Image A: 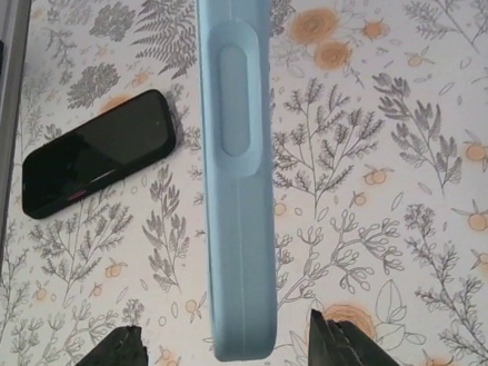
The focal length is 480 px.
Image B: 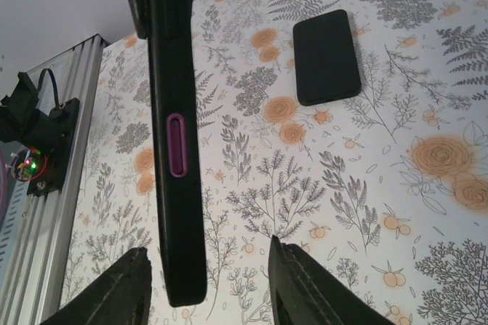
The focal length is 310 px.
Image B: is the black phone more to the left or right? right
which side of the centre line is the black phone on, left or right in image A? left
